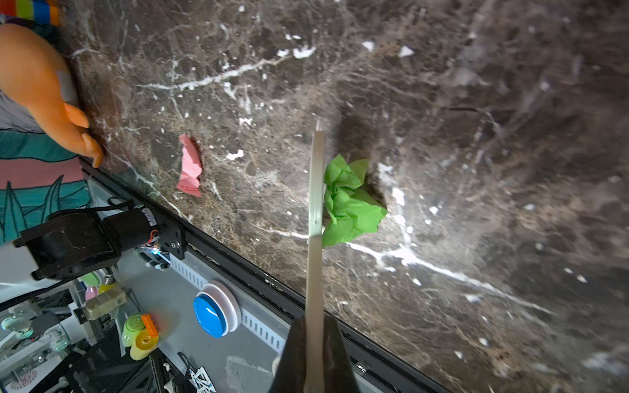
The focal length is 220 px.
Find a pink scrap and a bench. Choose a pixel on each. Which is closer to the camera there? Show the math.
Pink scrap: at (190, 166), depth: about 31.4 cm
Bench: at (476, 169), depth: about 15.6 cm
Compare the depths: 15.6 < 31.4
Closer: bench
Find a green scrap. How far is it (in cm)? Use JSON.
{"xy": [351, 200], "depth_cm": 18.2}
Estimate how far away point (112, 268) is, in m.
0.667
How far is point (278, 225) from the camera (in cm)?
26.9
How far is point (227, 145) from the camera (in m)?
0.274
